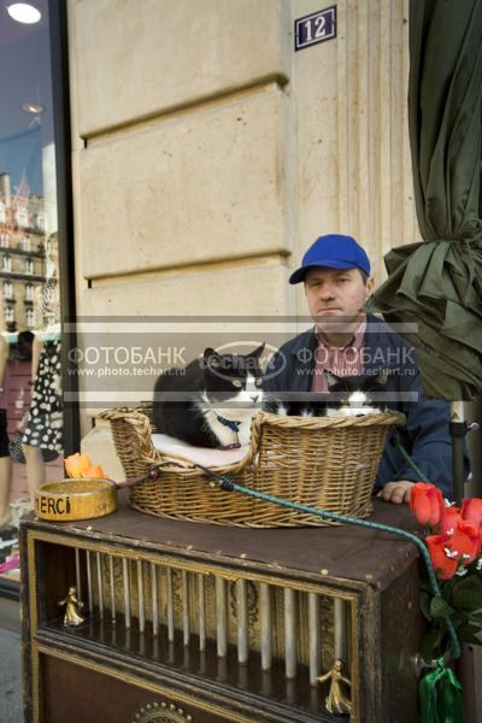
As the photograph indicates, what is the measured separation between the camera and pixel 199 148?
2.20 meters

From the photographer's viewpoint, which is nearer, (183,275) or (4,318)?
(183,275)

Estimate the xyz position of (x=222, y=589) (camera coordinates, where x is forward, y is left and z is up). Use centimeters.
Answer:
(101, 4, -44)

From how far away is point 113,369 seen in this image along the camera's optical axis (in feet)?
8.18

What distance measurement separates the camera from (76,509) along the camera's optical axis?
3.65 feet

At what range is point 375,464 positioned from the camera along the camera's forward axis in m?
1.07

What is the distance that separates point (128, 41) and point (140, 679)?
2.48 meters

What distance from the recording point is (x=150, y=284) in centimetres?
235

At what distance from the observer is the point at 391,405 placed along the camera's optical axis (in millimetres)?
1382

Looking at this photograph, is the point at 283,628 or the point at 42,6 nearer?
the point at 283,628

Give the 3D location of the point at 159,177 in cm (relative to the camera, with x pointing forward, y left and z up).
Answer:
(231, 36, 82)

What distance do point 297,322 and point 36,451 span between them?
1.71m

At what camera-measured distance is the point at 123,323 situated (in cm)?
244

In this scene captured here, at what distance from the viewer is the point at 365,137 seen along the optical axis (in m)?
1.86

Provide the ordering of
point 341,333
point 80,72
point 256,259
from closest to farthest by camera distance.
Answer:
point 341,333, point 256,259, point 80,72

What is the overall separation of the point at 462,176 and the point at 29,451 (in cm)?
259

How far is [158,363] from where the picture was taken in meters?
2.36

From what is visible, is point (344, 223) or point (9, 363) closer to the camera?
point (344, 223)

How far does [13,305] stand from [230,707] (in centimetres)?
261

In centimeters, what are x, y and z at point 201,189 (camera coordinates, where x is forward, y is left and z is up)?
(220, 17, 73)

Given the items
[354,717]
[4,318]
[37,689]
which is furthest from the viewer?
[4,318]

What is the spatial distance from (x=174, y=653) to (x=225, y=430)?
534mm

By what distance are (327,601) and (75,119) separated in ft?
8.26
